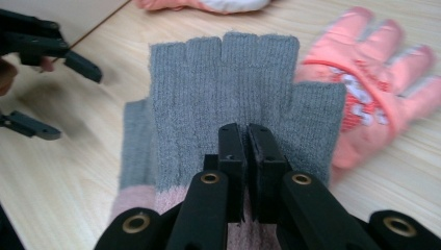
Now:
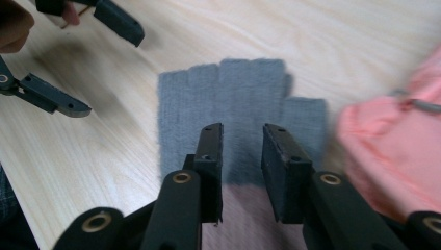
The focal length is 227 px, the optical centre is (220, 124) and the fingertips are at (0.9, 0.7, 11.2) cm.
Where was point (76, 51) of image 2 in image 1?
[52, 90]
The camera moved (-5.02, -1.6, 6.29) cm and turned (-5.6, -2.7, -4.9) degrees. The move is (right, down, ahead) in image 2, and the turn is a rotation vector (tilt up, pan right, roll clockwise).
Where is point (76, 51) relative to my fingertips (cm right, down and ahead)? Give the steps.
Same point in image 1: (52, 90)
Lens distortion: small
With the camera's turn undone = (52, 90) rotated by (5.6, 2.7, 4.9) degrees = (69, 55)
Shift in x = 69 - 76 = -7 px, too small to triangulate
Depth by eye ≈ 23.4 cm
Right of the camera ≈ -15.0 cm
Down from the camera ≈ -7.6 cm
Offset = (right, down, depth) - fingertips = (-15.0, -7.6, 23.4) - (0.9, 0.7, 11.2) = (-15.9, -8.3, 12.2) cm
Between the fingers? no
